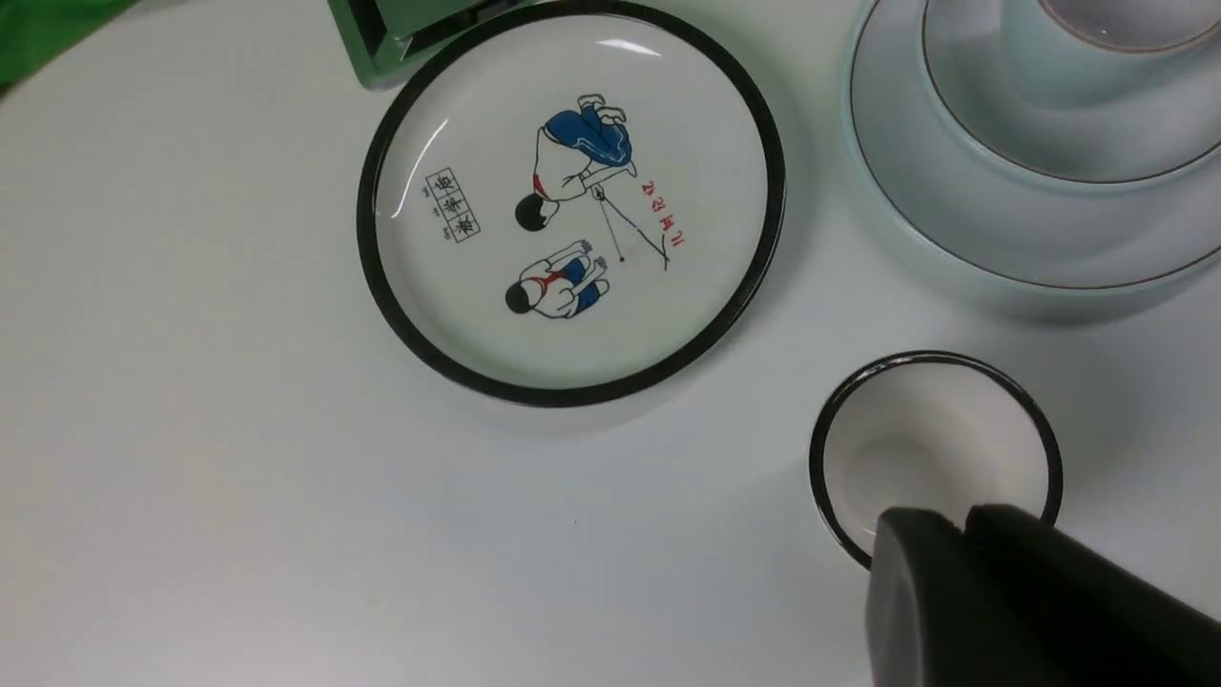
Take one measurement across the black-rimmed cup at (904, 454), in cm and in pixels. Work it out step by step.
True size ≈ 7.7 cm
Opposite edges: (811, 477), (1047, 421)
Size in pixels = √((1047 − 811)² + (477 − 421)²) = 243 px
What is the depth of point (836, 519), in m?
0.28
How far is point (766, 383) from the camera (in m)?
0.37
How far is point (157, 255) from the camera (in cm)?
42.2
